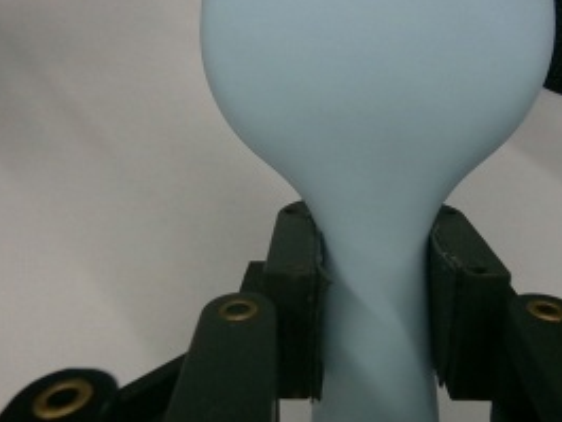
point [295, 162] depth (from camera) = 75mm.
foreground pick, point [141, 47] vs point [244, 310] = Point [244, 310].
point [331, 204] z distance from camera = 76mm.
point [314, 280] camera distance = 73mm.
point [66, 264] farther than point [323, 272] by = 121mm.
